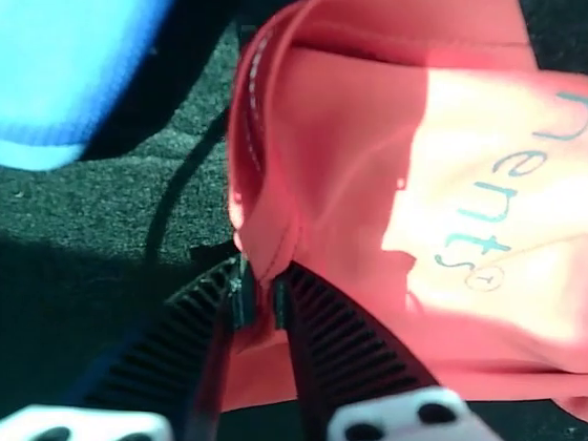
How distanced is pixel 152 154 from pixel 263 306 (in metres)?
0.054

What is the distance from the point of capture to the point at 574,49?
5.21 inches

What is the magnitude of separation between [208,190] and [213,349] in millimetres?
59

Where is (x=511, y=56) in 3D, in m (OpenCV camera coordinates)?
(0.057, -0.043, 0.123)

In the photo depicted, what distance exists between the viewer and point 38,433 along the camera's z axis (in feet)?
0.237

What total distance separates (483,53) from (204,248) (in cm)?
10.0

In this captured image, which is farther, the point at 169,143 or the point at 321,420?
the point at 169,143

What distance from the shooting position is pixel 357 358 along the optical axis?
92 mm

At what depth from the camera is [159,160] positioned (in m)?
0.138

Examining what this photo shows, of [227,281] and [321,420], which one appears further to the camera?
[227,281]

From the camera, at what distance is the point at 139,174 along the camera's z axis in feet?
0.459

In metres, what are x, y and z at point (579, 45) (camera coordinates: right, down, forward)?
(0.080, -0.049, 0.132)

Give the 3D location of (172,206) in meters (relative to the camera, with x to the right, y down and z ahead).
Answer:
(-0.037, -0.004, 0.146)

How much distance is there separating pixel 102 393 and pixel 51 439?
11mm

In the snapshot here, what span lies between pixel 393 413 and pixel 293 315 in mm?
36

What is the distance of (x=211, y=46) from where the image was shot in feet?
0.407

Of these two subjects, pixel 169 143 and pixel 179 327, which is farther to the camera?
pixel 169 143

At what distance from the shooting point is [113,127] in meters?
0.134

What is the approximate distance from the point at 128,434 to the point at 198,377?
1.7 centimetres

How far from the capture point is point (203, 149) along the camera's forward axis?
0.138m

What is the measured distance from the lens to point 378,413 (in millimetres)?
77
